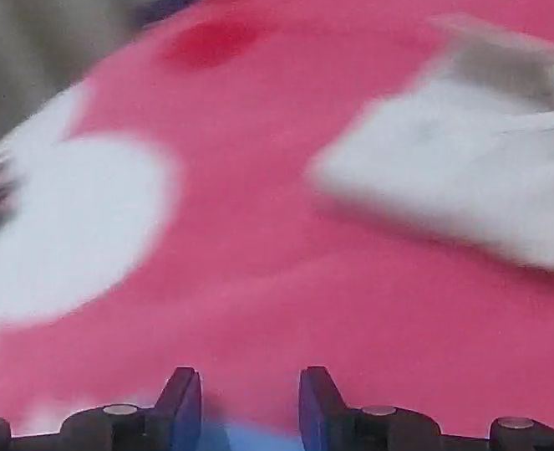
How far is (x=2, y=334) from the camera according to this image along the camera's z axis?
211 mm

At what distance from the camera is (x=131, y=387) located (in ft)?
0.60

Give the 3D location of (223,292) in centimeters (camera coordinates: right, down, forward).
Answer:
(-1.7, 2.2, 20.2)

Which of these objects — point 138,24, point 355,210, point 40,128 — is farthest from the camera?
point 138,24

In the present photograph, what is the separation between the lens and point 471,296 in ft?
0.59

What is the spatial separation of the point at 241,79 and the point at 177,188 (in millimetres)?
71

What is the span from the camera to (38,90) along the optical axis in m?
1.05

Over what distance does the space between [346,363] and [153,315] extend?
6.7 cm

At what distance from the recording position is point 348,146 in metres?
0.22

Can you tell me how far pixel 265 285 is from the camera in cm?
20.0

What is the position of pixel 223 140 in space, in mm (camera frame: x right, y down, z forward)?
(-22, -35, 256)

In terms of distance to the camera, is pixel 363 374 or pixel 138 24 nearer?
pixel 363 374

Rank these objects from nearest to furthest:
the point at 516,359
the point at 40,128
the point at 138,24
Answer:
the point at 516,359 → the point at 40,128 → the point at 138,24

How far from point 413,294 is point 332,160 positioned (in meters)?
0.06

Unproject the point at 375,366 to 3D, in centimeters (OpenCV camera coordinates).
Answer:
(2.8, 4.0, 17.2)

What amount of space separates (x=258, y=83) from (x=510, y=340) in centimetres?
16.6

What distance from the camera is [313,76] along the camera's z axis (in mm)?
273

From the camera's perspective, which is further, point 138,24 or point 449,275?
point 138,24

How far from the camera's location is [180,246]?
0.22 meters

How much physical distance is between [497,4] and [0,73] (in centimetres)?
95.3

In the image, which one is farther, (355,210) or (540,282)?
(355,210)

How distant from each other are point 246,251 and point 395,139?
6.5 centimetres

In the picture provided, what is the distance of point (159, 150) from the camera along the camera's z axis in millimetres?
261
